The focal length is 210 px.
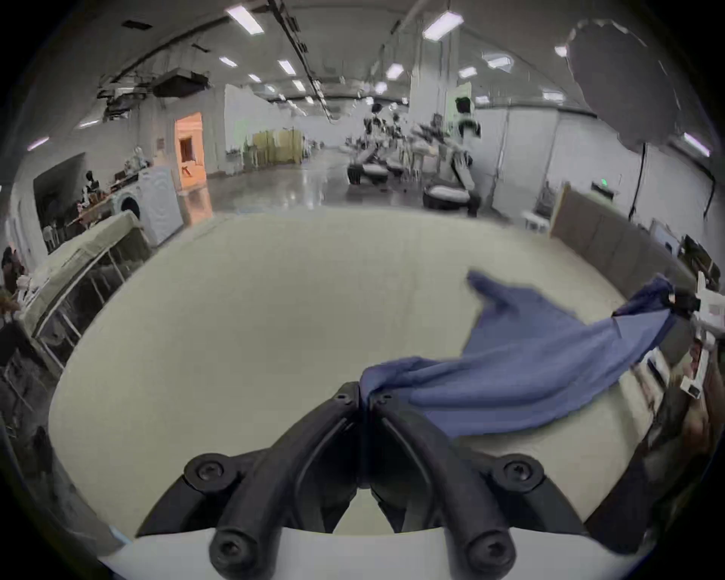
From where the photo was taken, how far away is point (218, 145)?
4.333 meters

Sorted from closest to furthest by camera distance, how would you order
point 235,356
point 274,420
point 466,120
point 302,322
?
point 274,420 < point 235,356 < point 302,322 < point 466,120

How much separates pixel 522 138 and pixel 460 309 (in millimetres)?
3265

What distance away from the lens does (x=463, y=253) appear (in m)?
0.610

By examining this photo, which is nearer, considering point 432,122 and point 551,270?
point 551,270

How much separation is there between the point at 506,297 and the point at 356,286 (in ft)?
1.115

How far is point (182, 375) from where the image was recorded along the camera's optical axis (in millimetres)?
246

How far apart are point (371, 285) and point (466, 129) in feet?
7.834

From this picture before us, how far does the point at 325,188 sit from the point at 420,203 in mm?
1629

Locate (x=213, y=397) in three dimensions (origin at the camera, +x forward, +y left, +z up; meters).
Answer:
(0.233, 0.212, -0.151)

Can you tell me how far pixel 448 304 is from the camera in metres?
0.416

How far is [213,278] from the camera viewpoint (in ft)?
1.467

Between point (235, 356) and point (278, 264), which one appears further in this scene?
point (278, 264)

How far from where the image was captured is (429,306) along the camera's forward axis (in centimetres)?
40.6

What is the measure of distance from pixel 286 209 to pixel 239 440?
881 mm

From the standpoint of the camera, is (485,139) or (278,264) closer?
(278,264)

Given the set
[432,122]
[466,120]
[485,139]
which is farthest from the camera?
[432,122]

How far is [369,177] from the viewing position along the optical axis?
10.672 feet

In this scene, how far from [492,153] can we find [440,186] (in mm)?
1544

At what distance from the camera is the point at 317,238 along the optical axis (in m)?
0.627

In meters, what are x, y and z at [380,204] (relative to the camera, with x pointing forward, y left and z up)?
(2.655, -0.233, 1.134)

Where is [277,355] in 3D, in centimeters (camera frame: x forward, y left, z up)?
(30.1, 13.0, -9.9)

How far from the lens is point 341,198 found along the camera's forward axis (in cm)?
286.2
